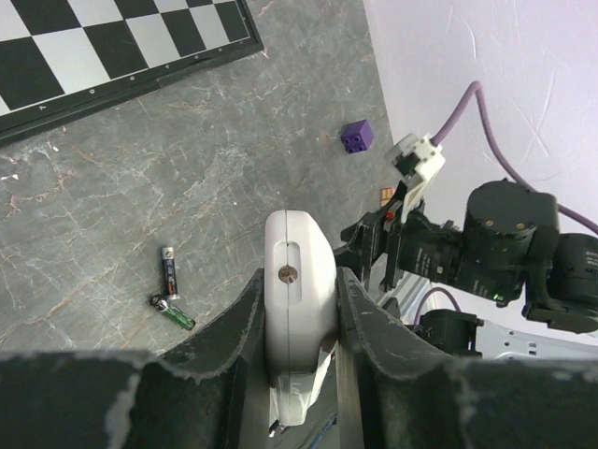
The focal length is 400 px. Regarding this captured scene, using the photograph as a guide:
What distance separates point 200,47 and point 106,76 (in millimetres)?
102

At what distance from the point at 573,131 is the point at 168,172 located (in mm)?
649

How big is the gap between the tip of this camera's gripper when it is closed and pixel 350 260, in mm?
258

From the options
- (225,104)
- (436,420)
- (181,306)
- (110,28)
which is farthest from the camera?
(225,104)

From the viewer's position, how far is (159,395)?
1.64 inches

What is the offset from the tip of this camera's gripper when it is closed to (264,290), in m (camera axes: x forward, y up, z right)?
(-0.034, 0.000, -0.012)

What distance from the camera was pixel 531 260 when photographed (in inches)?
13.15

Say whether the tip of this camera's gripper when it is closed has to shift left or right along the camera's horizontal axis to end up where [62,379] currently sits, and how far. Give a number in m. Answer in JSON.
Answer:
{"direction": "left", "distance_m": 0.022}

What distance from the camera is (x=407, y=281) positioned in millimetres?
743

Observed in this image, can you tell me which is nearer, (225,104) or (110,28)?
(110,28)

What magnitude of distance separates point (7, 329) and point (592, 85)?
0.787 m

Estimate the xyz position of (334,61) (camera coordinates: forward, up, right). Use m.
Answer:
(0.602, 0.244, 0.052)

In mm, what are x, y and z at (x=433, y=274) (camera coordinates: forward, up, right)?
(389, -49, 130)

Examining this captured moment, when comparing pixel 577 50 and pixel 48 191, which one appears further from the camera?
pixel 577 50

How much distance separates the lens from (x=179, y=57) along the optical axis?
1.091 ft

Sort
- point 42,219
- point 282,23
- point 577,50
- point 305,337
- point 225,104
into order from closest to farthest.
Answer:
point 305,337 < point 42,219 < point 225,104 < point 282,23 < point 577,50

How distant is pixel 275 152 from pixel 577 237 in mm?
313

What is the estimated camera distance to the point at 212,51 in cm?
36.5

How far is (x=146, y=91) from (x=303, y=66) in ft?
0.907

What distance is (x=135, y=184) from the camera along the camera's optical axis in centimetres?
31.2

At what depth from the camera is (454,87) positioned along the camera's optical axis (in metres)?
0.719

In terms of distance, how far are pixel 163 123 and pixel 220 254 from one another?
0.125 m

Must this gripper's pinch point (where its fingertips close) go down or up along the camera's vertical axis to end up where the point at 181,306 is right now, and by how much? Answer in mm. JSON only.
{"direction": "down", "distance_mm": 48}

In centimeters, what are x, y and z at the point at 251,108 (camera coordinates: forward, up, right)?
(43.4, 12.5, -5.0)

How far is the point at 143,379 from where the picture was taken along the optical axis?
0.124ft

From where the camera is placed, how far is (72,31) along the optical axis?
262mm
